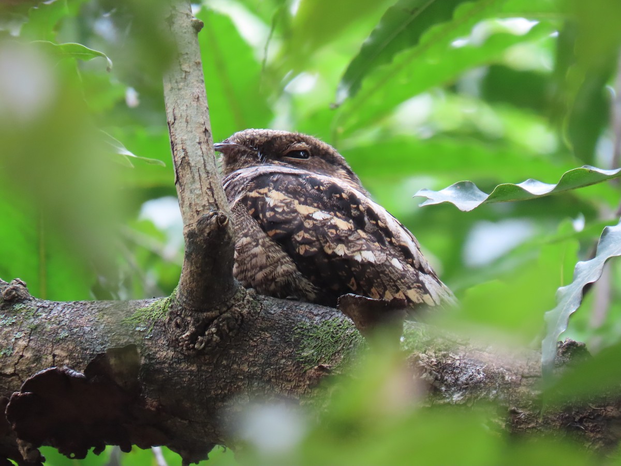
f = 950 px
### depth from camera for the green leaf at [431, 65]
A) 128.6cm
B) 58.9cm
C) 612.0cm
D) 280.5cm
B

